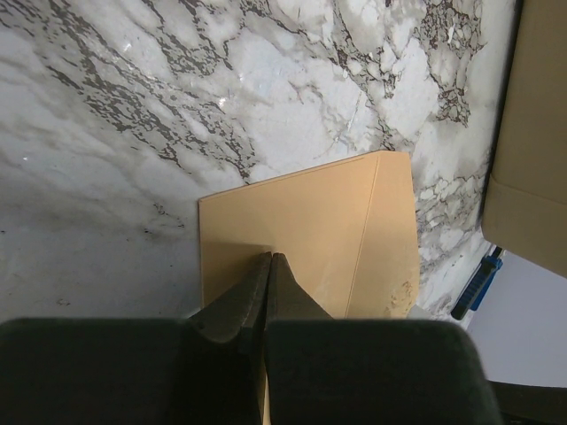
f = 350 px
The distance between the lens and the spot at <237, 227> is 0.132 m.
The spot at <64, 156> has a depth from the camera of 0.083 m.
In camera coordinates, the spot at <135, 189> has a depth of 0.099 m.
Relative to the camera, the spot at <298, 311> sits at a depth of 0.085 m.
